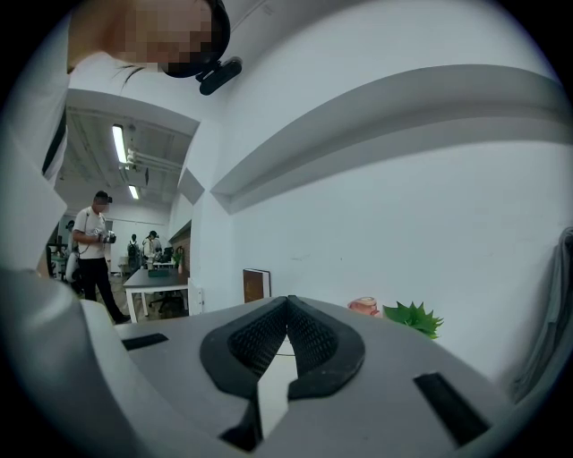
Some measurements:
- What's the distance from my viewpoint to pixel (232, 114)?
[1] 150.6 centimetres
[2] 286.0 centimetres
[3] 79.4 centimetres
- [3]
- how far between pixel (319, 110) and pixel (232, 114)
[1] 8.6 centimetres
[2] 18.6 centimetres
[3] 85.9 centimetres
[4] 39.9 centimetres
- [3]
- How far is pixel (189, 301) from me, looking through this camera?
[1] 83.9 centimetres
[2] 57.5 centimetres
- [1]
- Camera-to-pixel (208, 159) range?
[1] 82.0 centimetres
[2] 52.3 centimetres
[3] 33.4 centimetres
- [1]
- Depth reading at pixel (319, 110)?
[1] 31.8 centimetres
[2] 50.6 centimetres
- [1]
